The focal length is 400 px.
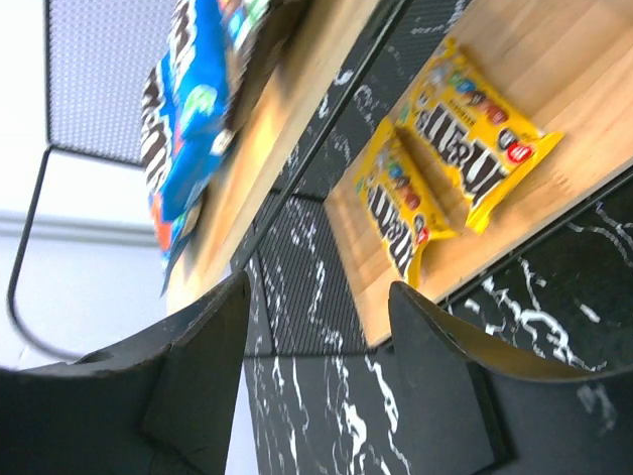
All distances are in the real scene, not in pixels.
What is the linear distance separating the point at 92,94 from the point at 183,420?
0.26 metres

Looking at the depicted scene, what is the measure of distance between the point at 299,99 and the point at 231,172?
0.06m

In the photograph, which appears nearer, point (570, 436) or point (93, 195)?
point (570, 436)

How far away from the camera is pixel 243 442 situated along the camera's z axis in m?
0.55

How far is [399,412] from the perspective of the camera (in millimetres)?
297

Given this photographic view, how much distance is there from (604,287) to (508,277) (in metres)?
0.05

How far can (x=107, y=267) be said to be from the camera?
626 mm

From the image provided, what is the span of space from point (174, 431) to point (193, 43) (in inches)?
5.21

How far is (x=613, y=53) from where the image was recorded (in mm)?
180

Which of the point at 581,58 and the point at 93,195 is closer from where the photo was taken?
the point at 581,58

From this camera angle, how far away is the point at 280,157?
0.13m

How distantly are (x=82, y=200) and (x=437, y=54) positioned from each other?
551 mm

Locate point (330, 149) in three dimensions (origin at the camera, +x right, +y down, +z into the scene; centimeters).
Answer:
(1.5, -9.4, 42.2)

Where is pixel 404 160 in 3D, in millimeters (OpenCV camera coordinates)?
(61, -53, 273)

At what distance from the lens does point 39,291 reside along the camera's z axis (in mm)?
560

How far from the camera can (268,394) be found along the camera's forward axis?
1.628 ft

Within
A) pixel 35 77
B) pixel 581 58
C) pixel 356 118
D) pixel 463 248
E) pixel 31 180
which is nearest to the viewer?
pixel 581 58

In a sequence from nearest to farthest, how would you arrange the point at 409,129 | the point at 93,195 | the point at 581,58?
the point at 581,58
the point at 409,129
the point at 93,195

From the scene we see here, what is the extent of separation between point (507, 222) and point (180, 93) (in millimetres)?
179

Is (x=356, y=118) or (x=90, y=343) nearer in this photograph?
(x=356, y=118)

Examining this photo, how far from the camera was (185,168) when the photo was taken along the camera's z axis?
0.15 metres

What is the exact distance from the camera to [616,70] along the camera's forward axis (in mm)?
178

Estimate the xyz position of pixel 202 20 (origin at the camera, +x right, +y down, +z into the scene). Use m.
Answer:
(-0.043, -0.082, 0.149)
